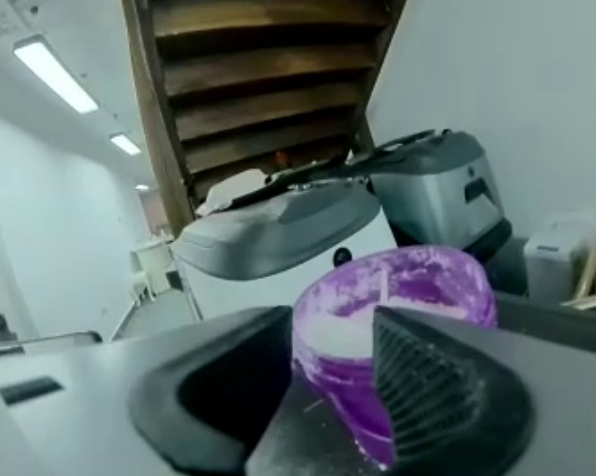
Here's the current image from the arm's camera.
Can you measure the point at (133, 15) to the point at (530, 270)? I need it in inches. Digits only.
77
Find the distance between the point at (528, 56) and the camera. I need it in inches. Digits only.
26
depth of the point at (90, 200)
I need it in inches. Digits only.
128
